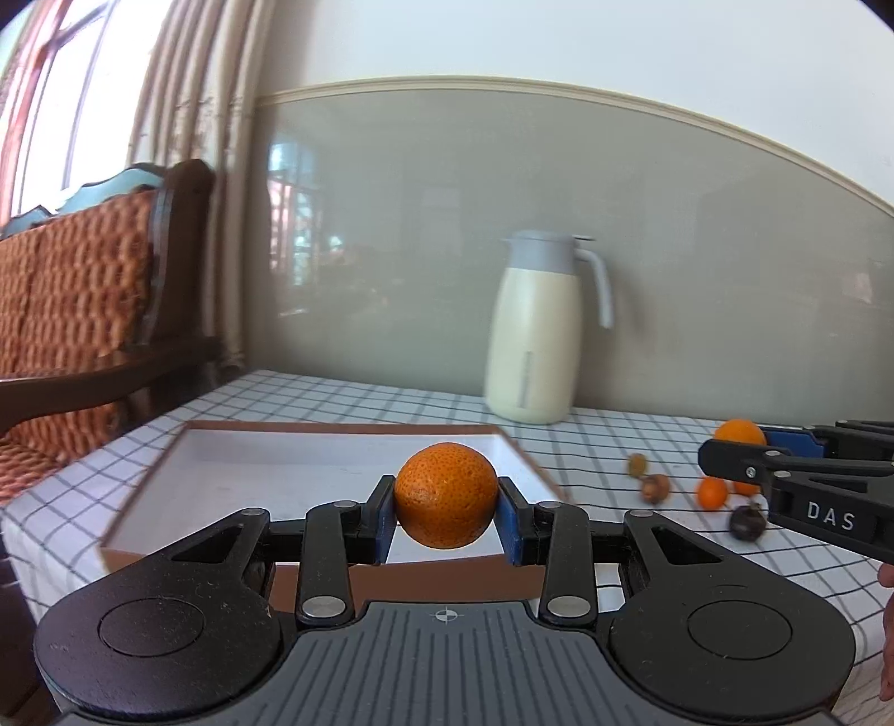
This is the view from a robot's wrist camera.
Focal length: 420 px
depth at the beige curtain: 59.8 cm
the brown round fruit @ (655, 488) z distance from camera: 38.8 cm
